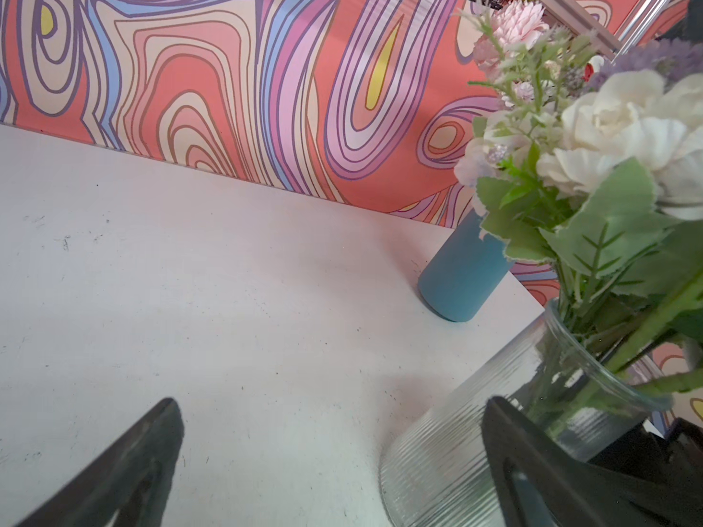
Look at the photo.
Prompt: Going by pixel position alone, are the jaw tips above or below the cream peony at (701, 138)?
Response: below

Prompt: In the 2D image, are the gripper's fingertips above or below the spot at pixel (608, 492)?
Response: above

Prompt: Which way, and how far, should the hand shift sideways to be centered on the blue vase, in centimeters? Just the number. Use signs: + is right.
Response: 18.9

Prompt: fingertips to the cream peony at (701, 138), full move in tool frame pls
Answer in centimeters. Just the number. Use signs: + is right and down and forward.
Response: [11.4, -6.8, 3.7]

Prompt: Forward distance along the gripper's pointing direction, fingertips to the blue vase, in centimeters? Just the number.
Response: 32.1

